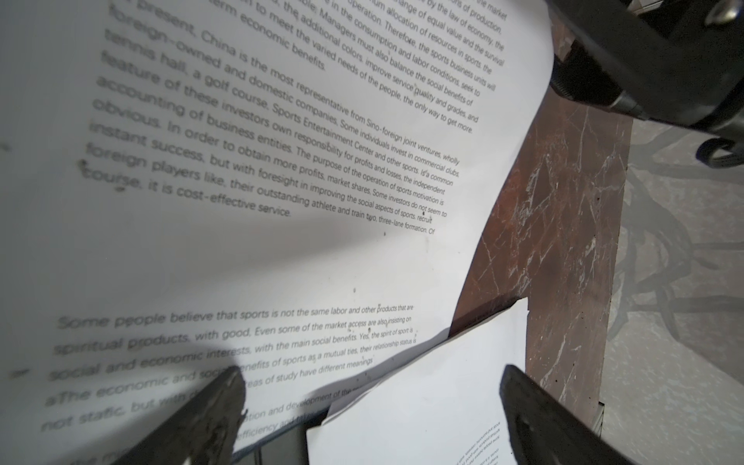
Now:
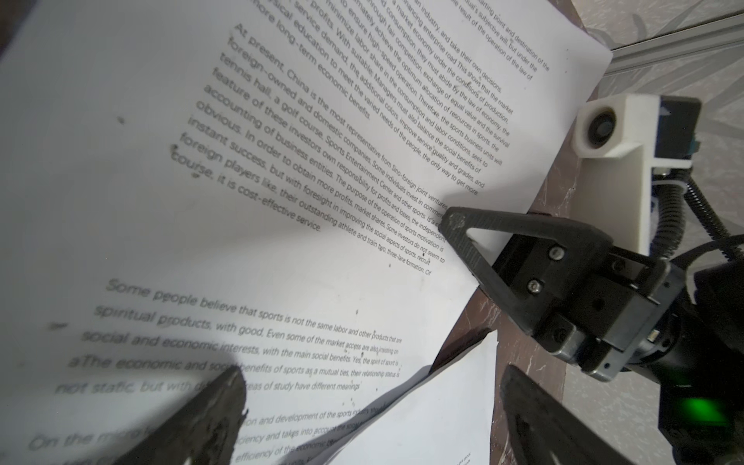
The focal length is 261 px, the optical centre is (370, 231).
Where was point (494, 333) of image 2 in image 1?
[524, 300]
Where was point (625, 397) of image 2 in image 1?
[674, 383]
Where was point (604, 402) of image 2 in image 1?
[650, 389]
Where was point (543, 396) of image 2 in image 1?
on the gripper
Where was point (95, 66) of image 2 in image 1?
out of view
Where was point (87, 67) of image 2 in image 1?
out of view
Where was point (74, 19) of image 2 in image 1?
out of view
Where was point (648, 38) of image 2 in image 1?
out of view
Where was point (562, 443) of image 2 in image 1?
on the gripper
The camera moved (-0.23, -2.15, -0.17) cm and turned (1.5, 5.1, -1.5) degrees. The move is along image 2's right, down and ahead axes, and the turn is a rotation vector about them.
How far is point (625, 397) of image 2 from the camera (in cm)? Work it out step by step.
In image 1: (674, 383)
Lens distortion: small, but non-square pixels can throw off triangulation
Depth by eye ~ 53.7 cm
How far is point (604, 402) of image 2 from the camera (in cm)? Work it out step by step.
In image 1: (650, 389)
Lens distortion: small, but non-square pixels can throw off triangulation
Depth by eye ~ 56.2 cm
